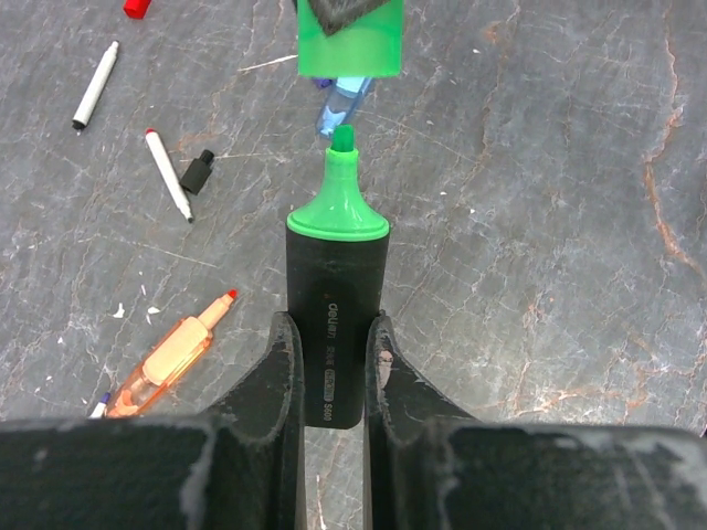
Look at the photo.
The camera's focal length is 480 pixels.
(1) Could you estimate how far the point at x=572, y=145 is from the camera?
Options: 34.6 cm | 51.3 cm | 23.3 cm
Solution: 34.6 cm
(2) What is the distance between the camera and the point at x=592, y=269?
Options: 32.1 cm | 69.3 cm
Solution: 32.1 cm
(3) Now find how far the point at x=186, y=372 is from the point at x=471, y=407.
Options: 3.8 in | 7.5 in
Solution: 7.5 in
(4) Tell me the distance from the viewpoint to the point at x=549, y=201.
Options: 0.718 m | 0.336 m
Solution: 0.336 m
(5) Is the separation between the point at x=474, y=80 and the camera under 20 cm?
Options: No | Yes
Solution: No
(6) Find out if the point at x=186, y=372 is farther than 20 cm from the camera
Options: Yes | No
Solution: Yes
